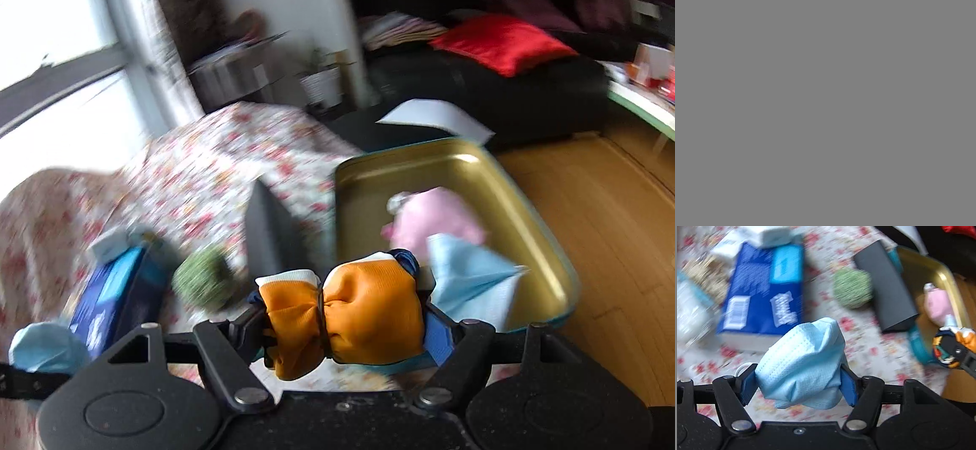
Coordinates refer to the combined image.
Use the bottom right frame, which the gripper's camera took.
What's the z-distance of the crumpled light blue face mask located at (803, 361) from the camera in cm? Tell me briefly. Somewhere near 11.3 cm.
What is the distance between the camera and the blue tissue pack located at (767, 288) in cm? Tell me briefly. Somewhere near 22.1 cm.
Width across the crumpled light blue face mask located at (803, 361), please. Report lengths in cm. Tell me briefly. Around 6.3 cm across.
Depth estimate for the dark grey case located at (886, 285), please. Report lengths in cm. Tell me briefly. Roughly 28.1 cm.
